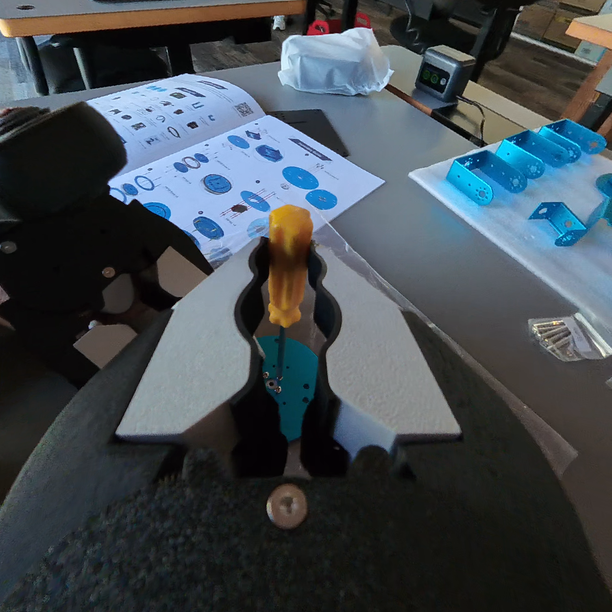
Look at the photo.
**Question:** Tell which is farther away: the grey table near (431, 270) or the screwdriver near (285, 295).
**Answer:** the grey table

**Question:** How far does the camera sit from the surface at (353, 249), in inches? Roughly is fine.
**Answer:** roughly 13in

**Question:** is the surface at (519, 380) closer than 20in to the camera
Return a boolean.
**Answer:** true

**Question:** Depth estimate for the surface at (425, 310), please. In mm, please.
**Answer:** roughly 288mm

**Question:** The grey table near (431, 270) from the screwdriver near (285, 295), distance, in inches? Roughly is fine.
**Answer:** roughly 8in

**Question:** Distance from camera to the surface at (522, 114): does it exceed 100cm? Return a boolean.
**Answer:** false

